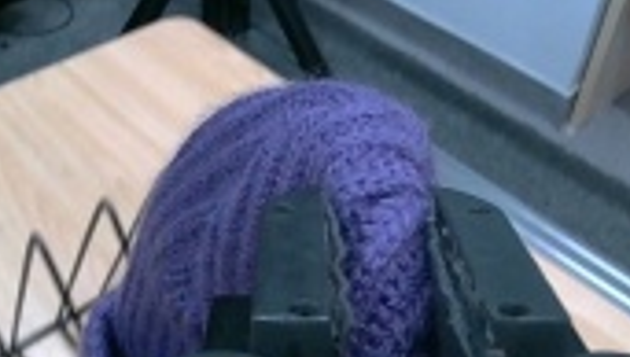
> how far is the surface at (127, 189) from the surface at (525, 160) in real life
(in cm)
That's roughly 111.1 cm.
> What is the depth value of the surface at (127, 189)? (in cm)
Looks like 59.4 cm.
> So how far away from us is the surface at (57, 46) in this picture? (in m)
1.760 m from the camera.
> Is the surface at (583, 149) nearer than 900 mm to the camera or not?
nope
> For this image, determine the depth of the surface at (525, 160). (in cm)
I'd estimate 156.1 cm.
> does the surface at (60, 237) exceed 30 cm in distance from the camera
yep
